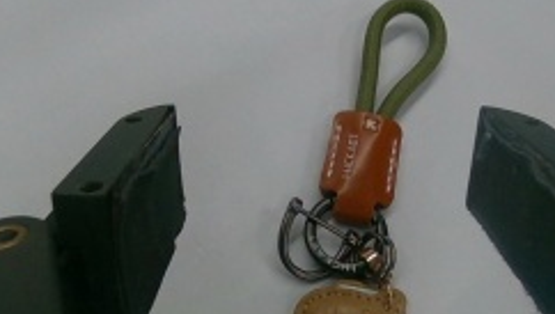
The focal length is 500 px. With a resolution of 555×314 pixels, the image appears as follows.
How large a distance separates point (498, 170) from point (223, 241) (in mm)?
95

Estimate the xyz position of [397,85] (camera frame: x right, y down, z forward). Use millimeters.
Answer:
(47, -28, 191)

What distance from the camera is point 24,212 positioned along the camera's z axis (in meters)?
0.166

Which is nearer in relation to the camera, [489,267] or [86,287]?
[86,287]

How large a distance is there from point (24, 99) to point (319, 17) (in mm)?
123

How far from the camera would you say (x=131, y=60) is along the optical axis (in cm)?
19.8

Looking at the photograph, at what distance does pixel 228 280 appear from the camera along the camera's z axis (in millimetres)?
158

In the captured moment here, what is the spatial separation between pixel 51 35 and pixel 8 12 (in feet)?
0.076

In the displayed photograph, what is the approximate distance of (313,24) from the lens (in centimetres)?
21.2

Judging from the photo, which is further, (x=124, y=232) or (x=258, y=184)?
(x=258, y=184)

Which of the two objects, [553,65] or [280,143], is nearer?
[280,143]

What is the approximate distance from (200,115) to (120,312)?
0.116 m

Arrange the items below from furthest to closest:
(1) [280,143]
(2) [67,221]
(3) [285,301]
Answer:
(1) [280,143], (3) [285,301], (2) [67,221]

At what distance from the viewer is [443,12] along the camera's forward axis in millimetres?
220

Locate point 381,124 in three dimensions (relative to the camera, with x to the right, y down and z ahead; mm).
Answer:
(37, -11, 175)

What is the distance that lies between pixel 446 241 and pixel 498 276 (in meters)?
0.020

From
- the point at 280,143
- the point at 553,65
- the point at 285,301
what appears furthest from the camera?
the point at 553,65

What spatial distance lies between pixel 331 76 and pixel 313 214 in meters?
0.062

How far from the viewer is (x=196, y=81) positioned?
0.195 metres

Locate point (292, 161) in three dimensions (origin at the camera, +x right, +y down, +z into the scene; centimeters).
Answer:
(0.6, 0.2, 18.0)

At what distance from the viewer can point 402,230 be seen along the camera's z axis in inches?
6.64

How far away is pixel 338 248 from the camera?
16.4 cm

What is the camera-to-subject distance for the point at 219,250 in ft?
0.533
